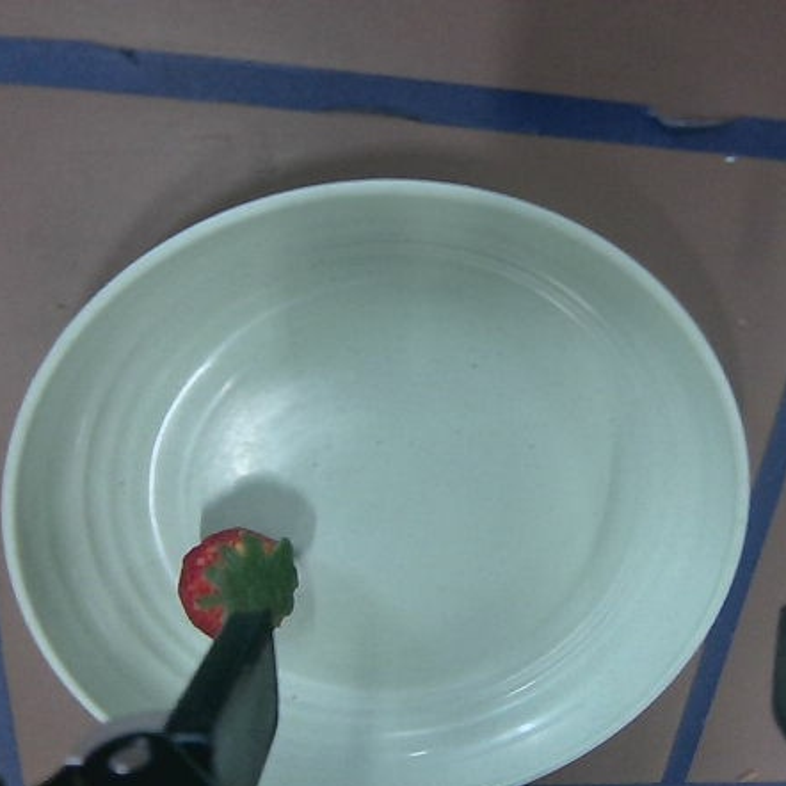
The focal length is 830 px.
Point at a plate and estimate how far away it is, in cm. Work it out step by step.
Location: (420, 381)
Endpoints: (66, 329), (690, 655)
Apparent size = √((690 - 66)² + (655 - 329)²) = 704 px
Physical size ≈ 19.2 cm
Distance = focal length · physical size / apparent size = 830 · 19.2 / 704 = 22.6 cm
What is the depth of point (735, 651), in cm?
28.9
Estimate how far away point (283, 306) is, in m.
0.21
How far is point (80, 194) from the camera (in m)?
0.20
